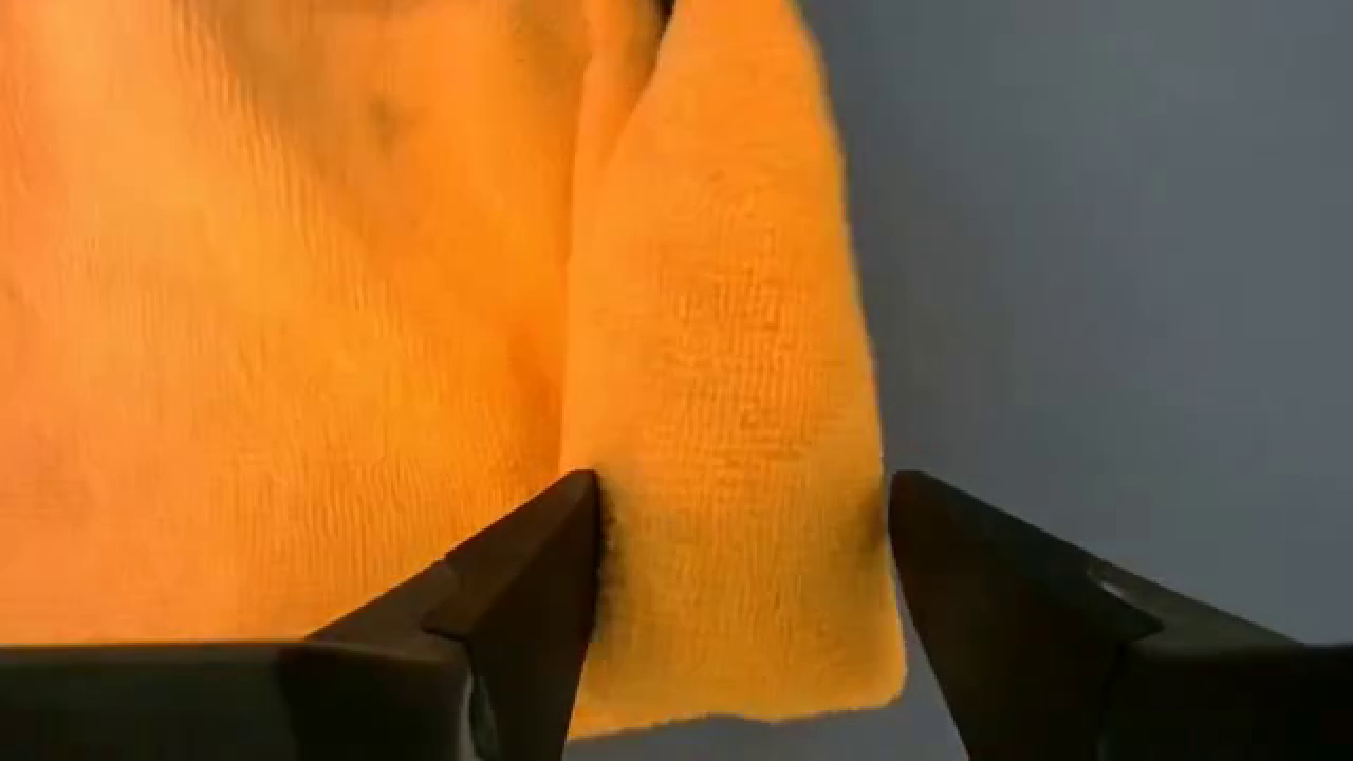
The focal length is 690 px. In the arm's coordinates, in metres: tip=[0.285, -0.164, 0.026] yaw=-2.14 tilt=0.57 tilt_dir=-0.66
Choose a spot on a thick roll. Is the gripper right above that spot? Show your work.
Thick roll: pixel (728, 423)
Spot straight below the gripper: (745, 506)
Gap right in the image: about -0.003 m
Gap up in the image: about 0.012 m
Image right, in the arm's axes = (cos(yaw), sin(yaw)) = (cos(-2.14), sin(-2.14)) = (-0.539, -0.842)
Image up, in the arm's axes = (-sin(yaw), cos(yaw)) = (0.842, -0.539)
Move = gap right * image right + gap up * image up = -0.003 * (-0.539, -0.842) + 0.012 * (0.842, -0.539) = (0.012, -0.004) m
Target = tip + move = (0.285, -0.164) + (0.012, -0.004) = (0.297, -0.168) m
Distance to move = sqrt(0.012^2 + (-0.004)^2) = 0.013 m
Lined up (within 0.02 m)? 0.013 < 0.02, so yes
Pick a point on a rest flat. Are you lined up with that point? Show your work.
Rest flat: pixel (275, 318)
Spot straight below the gripper: (745, 506)
Gap right in the image: about -0.087 m
Gap up in the image: about 0.036 m
Image right, in the arm's axes = (cos(yaw), sin(yaw)) = (cos(-2.14), sin(-2.14)) = (-0.539, -0.842)
Image up, in the arm's axes = (-sin(yaw), cos(yaw)) = (0.842, -0.539)
Move = gap right * image right + gap up * image up = -0.087 * (-0.539, -0.842) + 0.036 * (0.842, -0.539) = (0.077, 0.054) m
Target = tip + move = (0.285, -0.164) + (0.077, 0.054) = (0.362, -0.110) m
Distance to move = sqrt(0.077^2 + 0.054^2) = 0.094 m
Lined up (within 0.02 m)? 0.094 >= 0.02, so no
